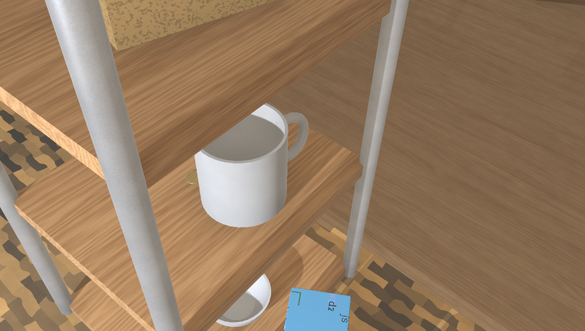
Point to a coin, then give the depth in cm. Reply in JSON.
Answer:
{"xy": [192, 178], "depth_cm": 56.6}

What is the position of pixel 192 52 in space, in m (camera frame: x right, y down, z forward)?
(-0.070, -0.079, 0.374)

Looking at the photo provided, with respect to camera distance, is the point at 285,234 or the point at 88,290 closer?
the point at 285,234

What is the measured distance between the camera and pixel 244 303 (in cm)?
68.9

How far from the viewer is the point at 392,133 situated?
7.555 ft

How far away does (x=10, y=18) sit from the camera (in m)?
0.400

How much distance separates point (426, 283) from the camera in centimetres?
178.5

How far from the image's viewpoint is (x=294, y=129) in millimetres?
627

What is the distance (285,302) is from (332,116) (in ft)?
5.676

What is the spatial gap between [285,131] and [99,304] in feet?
1.241

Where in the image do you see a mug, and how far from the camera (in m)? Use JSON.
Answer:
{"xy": [252, 179], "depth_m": 0.478}

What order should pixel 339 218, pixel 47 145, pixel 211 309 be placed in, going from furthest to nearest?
1. pixel 339 218
2. pixel 47 145
3. pixel 211 309

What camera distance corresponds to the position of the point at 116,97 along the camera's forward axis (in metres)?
0.243

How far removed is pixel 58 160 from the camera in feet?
2.925

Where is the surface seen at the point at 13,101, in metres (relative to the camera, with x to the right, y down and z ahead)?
(-0.180, -0.041, 0.343)

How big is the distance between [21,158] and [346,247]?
1.874ft

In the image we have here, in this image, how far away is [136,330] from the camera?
0.664m

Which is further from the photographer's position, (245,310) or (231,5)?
(245,310)

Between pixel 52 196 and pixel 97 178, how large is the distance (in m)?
0.047
